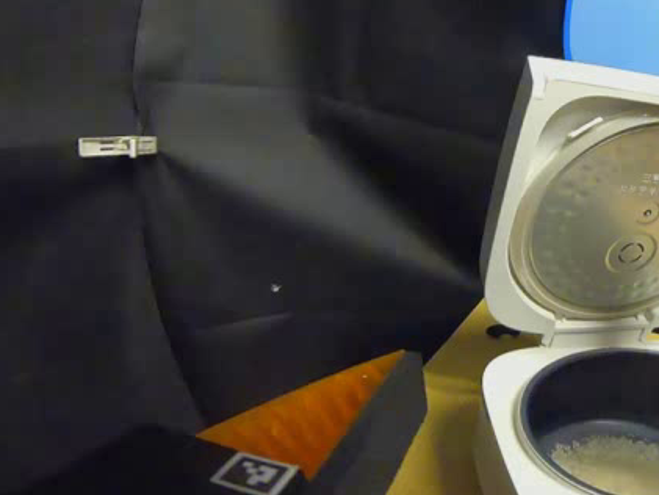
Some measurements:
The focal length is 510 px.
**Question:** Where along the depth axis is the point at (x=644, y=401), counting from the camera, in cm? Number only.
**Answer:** 38.6

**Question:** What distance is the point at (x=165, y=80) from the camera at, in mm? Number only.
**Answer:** 596

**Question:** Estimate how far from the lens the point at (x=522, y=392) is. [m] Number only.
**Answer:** 0.351

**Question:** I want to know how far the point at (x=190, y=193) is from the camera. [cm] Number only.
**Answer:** 66.5

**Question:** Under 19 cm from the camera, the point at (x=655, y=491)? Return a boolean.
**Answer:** False

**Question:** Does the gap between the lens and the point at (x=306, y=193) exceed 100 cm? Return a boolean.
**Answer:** False

